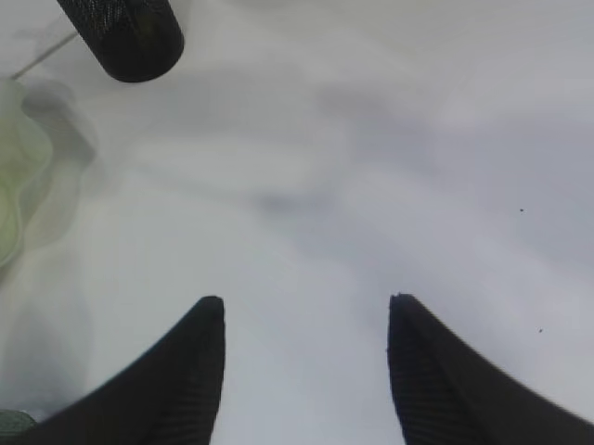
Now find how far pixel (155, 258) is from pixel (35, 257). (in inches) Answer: 3.7 inches
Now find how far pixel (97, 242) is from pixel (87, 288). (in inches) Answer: 1.4 inches
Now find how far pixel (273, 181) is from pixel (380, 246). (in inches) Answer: 3.8 inches
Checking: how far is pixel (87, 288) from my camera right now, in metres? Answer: 0.333 metres
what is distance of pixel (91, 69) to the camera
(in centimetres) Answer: 43.1 centimetres
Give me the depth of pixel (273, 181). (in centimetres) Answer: 35.6 centimetres
